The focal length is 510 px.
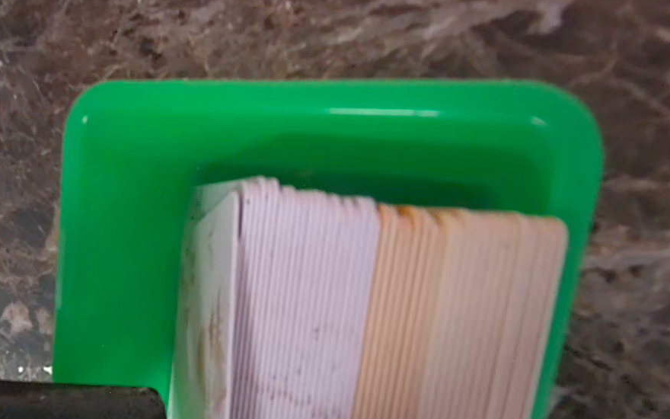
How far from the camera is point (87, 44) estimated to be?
0.152 m

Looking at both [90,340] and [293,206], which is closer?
[293,206]

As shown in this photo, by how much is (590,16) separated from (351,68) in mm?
45

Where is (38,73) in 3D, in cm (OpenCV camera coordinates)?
(-9.5, -4.2, 15.6)

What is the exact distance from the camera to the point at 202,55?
14.1 centimetres

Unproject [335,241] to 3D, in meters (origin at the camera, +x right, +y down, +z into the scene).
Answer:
(-0.001, 0.005, 0.086)

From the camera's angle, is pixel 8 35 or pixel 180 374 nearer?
pixel 180 374

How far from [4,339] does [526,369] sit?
0.166m

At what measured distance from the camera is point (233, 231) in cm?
8.9

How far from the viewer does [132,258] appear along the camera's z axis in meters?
0.117

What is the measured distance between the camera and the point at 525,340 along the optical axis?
0.078 metres

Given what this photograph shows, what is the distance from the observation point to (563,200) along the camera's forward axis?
80mm

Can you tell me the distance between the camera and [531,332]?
0.078 metres

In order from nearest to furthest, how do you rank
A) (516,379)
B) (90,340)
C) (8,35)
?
(516,379) → (90,340) → (8,35)

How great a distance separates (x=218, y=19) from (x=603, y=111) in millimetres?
89

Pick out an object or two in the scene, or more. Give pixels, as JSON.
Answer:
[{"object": "green tray", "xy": [332, 100]}]

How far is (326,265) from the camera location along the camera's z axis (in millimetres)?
86

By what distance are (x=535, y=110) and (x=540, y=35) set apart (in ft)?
0.156
